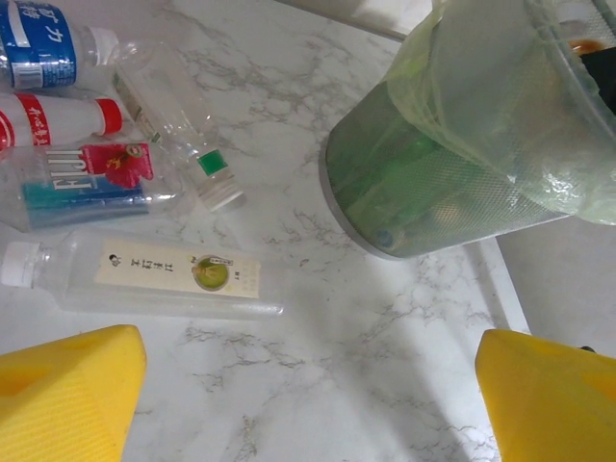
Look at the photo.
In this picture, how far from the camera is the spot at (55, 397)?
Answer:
I'd estimate 0.064 meters.
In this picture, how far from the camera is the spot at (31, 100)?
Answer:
I'd estimate 0.280 meters.
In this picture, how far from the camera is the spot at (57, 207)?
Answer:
I'd estimate 0.268 meters.
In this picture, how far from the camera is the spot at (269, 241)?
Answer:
I'd estimate 0.407 meters.
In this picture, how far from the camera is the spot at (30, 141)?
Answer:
I'd estimate 0.279 meters.
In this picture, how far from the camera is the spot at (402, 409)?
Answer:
I'd estimate 0.429 meters.
